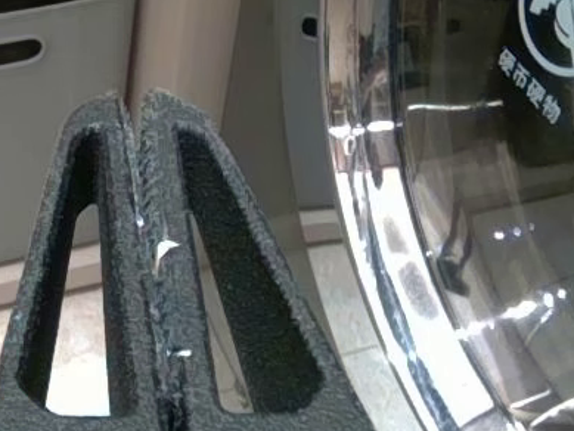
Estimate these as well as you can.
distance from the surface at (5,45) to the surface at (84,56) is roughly 0.07 meters
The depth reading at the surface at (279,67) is 0.51 meters.
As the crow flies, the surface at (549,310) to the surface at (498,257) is 0.03 meters.
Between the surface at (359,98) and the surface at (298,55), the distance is 0.04 meters.
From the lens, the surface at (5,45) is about 0.69 meters away.
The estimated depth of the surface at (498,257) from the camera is 0.44 meters.
